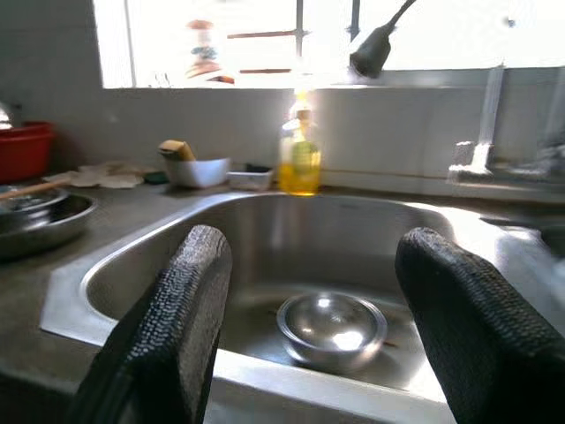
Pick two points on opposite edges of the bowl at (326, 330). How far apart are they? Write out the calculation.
Actual span ≈ 14.8 cm
Endpoints: (277, 321), (383, 342)
Span in pixels = √((383 - 277)² + (342 - 321)²) = 108 px
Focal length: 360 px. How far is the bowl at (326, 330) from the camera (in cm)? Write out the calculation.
Distance from the camera = focal length · actual span / span in pixels = 360 · 14.8 / 108 = 49.3 cm
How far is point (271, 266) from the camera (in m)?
0.661
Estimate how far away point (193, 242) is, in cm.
8.7
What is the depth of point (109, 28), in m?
0.826
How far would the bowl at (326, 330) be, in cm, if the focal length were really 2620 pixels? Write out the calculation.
Distance from the camera = focal length · actual span / span in pixels = 2620 · 14.8 / 108 = 359.0 cm
